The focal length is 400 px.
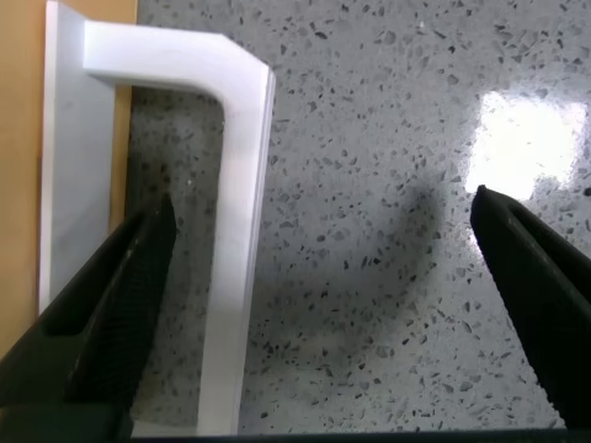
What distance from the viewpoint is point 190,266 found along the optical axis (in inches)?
6.32

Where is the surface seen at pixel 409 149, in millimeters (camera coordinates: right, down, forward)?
(42, -27, 147)

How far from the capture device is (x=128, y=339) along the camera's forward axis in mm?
90

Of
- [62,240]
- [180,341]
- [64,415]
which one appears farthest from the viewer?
[180,341]

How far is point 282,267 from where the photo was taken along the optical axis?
0.158 m

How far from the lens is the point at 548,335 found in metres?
0.093

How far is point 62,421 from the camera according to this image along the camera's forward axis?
6.0 centimetres

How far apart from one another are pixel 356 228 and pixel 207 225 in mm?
58

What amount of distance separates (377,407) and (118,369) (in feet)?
0.380

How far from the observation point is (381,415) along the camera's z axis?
6.46 inches

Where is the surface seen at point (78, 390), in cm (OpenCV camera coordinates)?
(-3.8, 3.0, 6.9)

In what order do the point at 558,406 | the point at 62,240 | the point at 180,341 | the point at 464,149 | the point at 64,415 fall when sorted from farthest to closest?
the point at 180,341 > the point at 464,149 > the point at 62,240 > the point at 558,406 > the point at 64,415

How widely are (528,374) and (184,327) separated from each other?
13.9 centimetres

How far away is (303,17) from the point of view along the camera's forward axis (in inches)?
5.63

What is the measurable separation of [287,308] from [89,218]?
8.0cm

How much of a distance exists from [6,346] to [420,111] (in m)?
0.147

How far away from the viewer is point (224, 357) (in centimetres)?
12.5

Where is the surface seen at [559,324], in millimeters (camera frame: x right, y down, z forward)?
(59, 23, 89)

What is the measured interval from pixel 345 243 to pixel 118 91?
9.8 centimetres

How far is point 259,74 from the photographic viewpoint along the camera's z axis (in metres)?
0.107

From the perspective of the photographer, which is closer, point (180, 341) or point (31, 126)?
point (31, 126)

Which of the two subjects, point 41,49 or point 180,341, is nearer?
point 41,49

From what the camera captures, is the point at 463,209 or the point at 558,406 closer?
the point at 558,406
